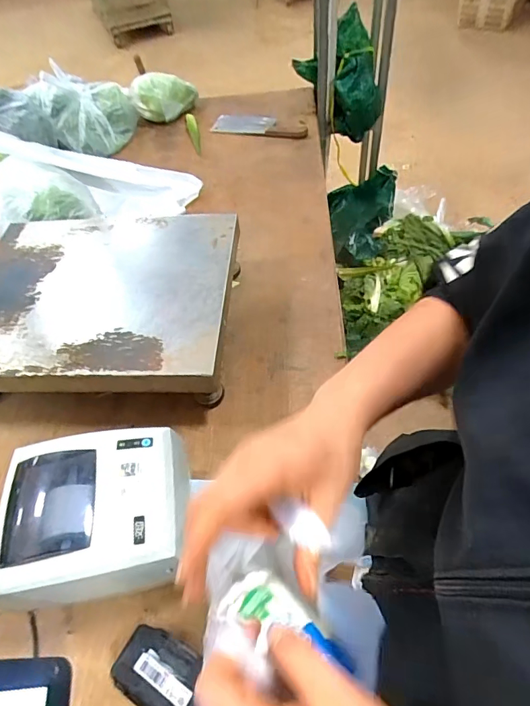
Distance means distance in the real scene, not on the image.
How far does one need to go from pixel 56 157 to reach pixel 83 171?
0.08 metres

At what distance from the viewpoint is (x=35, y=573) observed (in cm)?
48.8

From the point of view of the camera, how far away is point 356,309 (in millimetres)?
1309

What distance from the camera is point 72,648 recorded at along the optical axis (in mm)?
586

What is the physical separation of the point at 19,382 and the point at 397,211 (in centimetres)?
178.4

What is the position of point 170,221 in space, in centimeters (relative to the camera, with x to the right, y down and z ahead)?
(-18.6, -25.9, 87.6)

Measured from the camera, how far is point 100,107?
4.107 feet

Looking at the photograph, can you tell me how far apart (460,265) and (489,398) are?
172mm

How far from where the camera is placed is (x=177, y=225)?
875 millimetres

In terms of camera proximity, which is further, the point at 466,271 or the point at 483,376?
the point at 466,271

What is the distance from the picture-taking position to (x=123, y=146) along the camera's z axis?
4.266ft

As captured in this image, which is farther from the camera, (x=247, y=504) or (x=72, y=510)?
(x=72, y=510)

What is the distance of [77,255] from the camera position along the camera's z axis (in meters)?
0.84

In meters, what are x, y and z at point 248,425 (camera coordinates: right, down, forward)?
(-0.028, 0.124, 0.755)

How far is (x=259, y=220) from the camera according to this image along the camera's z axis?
40.99 inches

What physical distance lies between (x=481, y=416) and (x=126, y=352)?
557 mm

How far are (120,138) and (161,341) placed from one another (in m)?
0.86

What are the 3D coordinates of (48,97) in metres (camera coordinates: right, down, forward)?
(-0.590, -0.695, 1.209)

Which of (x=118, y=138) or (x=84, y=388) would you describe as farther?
(x=118, y=138)

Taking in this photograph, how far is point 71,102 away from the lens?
1.22m

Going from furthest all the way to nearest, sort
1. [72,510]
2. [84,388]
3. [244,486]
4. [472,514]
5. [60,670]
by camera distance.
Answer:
[84,388]
[72,510]
[60,670]
[244,486]
[472,514]

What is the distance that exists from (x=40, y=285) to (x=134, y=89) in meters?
0.82

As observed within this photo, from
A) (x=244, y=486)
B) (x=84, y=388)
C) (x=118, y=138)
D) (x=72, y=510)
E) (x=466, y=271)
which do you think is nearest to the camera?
(x=244, y=486)
